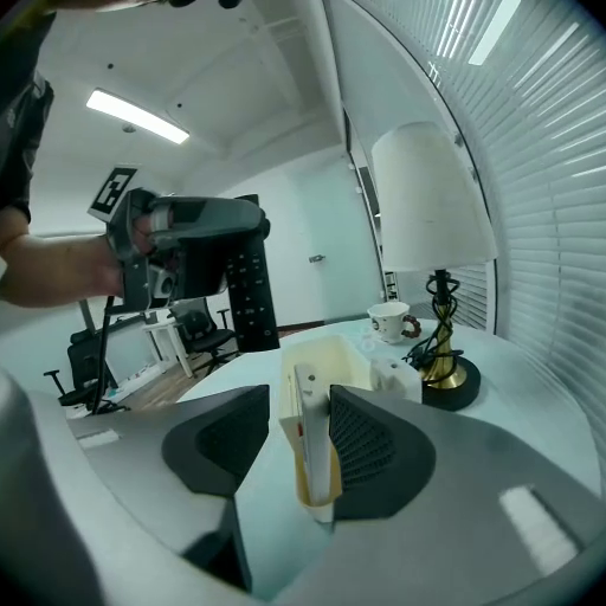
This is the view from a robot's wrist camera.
What's the real length of the black remote control near (x=249, y=287), longest dimension? In centimetres, please.
Answer:
Roughly 10.3 cm.
